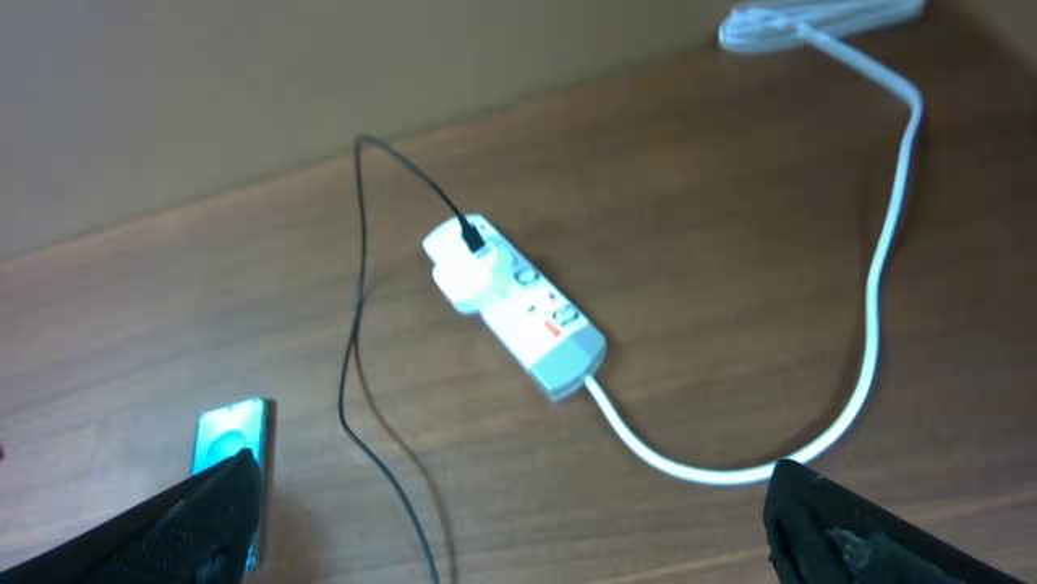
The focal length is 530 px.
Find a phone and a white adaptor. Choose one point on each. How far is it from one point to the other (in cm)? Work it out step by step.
Phone: at (232, 424), depth ≈ 47.5 cm
White adaptor: at (495, 286), depth ≈ 45.4 cm
Offset in the image plane ≈ 27.0 cm
Depth offset = 47.5 - 45.4 = 2.1 cm
Total distance = sqrt(offset in the image plane^2 + depth offset^2) = sqrt(27.0^2 + 2.1^2) = 27.1 cm
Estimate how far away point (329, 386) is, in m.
0.482
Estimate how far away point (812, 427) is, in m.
0.381
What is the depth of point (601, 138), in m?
0.579
